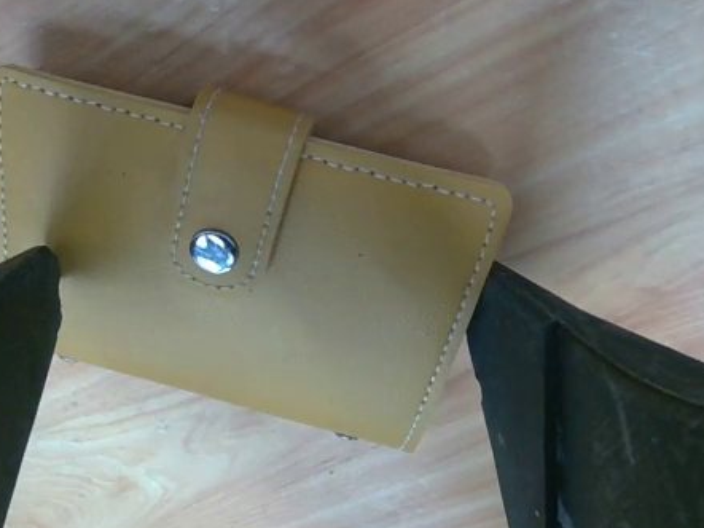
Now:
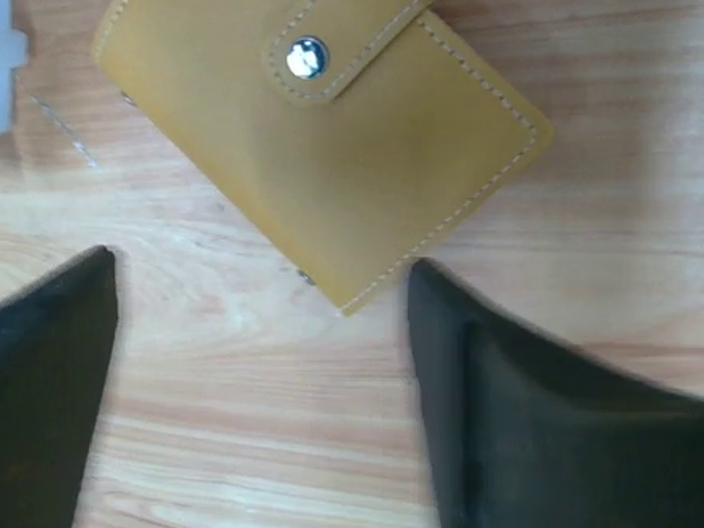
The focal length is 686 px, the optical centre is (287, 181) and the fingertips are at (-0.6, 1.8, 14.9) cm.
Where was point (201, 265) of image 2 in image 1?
[93, 456]
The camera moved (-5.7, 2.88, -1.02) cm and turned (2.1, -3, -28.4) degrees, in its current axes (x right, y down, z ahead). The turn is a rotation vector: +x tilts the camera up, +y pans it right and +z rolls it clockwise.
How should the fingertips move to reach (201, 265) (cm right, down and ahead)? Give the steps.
Same point in image 1: (93, 456)
Lens distortion: small
Corrected for the turn = (93, 456) rotated by (-2.1, 3, 28.4) degrees = (16, 362)
Parallax in x = 16 - 201 = -185 px
Pixels from centre = 16 - 287 = -271 px
Depth = (focal length × move right - pixels from centre × move ahead) / parallax = (686 × (-5.7) - (-271) × (-1.02)) / (-185) = (-3910.2 - 276.42) / (-185) = -4186.62 / (-185) = 22.6 cm
Right of the camera = (x - centre x) × depth / focal length = (201 - 287) × 22.6 / 686 = -2.8 cm
Down from the camera = (y - centre y) × depth / focal length = (265 - 181) × 22.6 / 686 = 2.8 cm
From the fingertips = (right, down, depth) - fingertips = (-2.8, 2.8, 22.6) - (-0.6, 1.8, 14.9) = (-2.2, 1.0, 7.7) cm
Between the fingers? no
